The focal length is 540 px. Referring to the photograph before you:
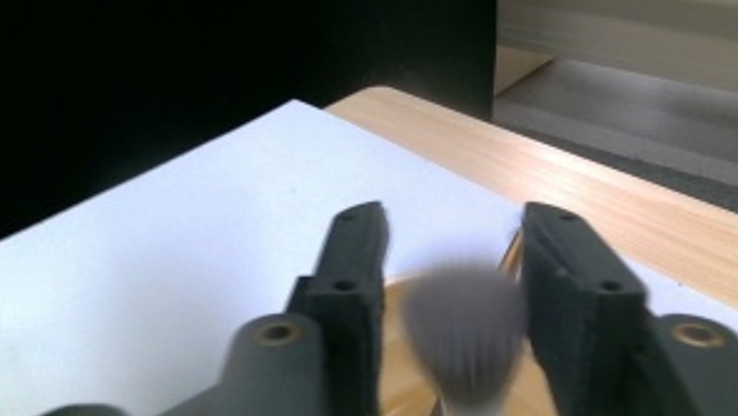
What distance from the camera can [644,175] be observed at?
4.595 ft

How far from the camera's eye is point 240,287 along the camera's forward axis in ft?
1.116

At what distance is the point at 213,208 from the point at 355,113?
0.628 ft

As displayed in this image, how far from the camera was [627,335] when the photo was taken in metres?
0.073

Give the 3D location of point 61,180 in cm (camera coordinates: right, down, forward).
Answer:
(-60.0, -5.4, 109.8)

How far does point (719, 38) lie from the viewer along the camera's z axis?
1.178 metres

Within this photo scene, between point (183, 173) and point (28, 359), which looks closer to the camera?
point (28, 359)

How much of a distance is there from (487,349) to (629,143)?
163.3 centimetres

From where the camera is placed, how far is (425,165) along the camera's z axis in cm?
41.1

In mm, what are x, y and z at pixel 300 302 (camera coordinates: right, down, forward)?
(-10, 14, 80)

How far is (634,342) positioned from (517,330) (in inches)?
1.12

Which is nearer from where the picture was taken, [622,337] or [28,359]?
[622,337]

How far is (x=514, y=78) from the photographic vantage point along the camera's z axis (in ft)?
6.316

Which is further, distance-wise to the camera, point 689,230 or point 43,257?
point 43,257

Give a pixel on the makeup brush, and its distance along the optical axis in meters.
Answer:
(464, 330), 0.101 meters

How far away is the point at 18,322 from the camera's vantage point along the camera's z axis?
1.153ft

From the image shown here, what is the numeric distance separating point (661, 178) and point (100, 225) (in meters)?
1.374

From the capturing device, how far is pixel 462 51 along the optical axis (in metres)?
1.314
